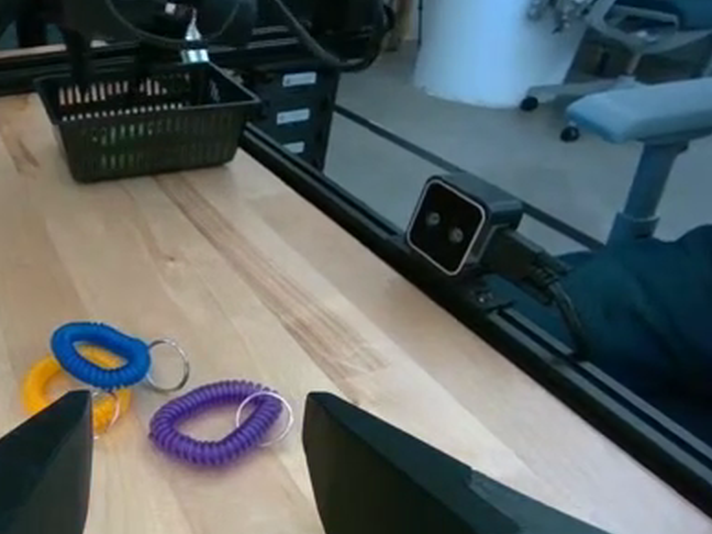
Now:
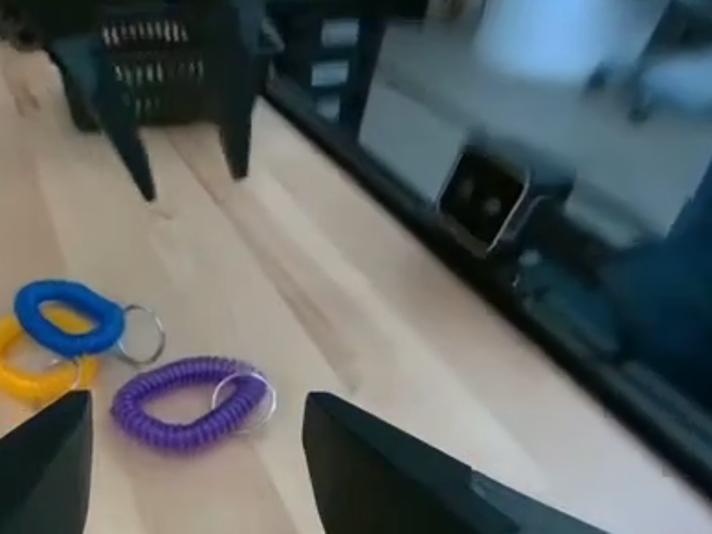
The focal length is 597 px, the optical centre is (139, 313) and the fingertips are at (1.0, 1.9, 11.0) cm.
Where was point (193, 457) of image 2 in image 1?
[226, 469]
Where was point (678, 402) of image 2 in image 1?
[631, 397]
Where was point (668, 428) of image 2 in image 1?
[624, 417]
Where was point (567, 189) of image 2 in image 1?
[518, 217]
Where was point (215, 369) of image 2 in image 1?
[236, 391]
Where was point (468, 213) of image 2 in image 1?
[436, 242]
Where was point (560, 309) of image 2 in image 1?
[522, 321]
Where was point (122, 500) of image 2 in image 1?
[169, 508]
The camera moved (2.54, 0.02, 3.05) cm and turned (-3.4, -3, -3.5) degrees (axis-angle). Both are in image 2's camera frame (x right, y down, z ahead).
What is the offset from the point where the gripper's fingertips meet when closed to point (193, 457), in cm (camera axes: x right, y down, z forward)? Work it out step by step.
Same point in image 1: (226, 469)
Lens distortion: small
Corrected for the turn = (226, 469) rotated by (3.4, 3, 3.5) degrees = (248, 439)
Shift in x = 248 - 193 = 55 px
Pixels from centre = 248 - 139 = 109 px
Depth = (focal length * move right - pixels from centre * move ahead) / shift = (597 * 2.54 - 109 * 3.05) / 55 = (1516.38 - 332.45) / 55 = 1183.93 / 55 = 21.5 cm
Right of the camera = (x - centre x) * depth / focal length = (193 - 139) * 21.5 / 597 = 1.9 cm
Down from the camera = (y - centre y) * depth / focal length = (457 - 313) * 21.5 / 597 = 5.2 cm
From the fingertips = (right, down, depth) - fingertips = (1.9, 5.2, 21.5) - (1.0, 1.9, 11.0) = (0.9, 3.3, 10.5) cm
Between the fingers? no
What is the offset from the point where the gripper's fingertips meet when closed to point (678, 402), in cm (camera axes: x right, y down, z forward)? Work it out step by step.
Same point in image 1: (631, 397)
Lens distortion: small
Corrected for the turn = (631, 397) rotated by (3.4, 3, 3.5) degrees = (676, 396)
Shift in y = 396 - 402 = -6 px, too small to triangulate
Estimated depth ~ 22.0 cm
Right of the camera ~ 20.2 cm
Down from the camera ~ 3.4 cm
From the fingertips = (right, down, depth) - fingertips = (20.2, 3.4, 22.0) - (1.0, 1.9, 11.0) = (19.2, 1.5, 11.0) cm
Between the fingers? no
